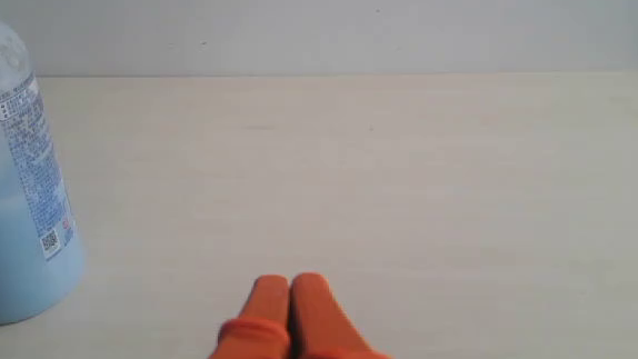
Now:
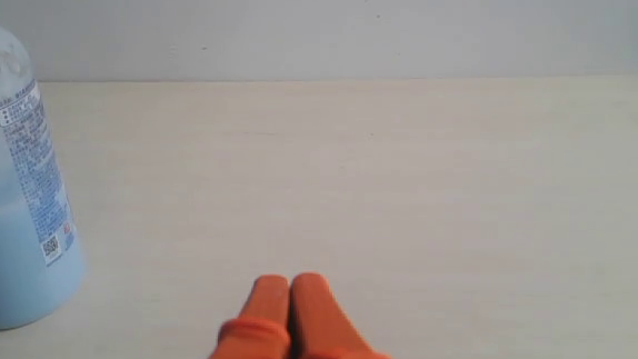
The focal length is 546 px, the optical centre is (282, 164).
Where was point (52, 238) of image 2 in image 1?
[51, 233]
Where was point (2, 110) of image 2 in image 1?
[1, 104]
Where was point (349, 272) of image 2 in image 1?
[349, 268]
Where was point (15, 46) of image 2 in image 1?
[13, 39]
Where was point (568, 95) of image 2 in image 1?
[568, 90]
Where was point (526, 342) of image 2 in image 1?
[526, 338]
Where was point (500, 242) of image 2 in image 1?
[500, 238]
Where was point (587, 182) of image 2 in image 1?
[587, 178]
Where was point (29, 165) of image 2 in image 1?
[28, 159]
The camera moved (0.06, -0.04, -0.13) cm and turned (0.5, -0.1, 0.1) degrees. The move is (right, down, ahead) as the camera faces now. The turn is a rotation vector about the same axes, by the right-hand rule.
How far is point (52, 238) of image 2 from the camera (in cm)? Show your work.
In image 1: (51, 233)
Lens distortion: small
With the camera's turn undone = (51, 233) rotated by (-0.5, 0.1, -0.1) degrees = (52, 238)
Disparity in x = 52 - 52 = 0 px, too small to triangulate
Estimated depth ~ 35.3 cm
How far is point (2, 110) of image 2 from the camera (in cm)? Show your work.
In image 1: (1, 104)
Lens distortion: small
With the camera's turn undone = (1, 104) rotated by (-0.5, 0.1, -0.1) degrees = (2, 109)
Disparity in y = 109 - 110 = -1 px, too small to triangulate
Estimated depth ~ 29.8 cm
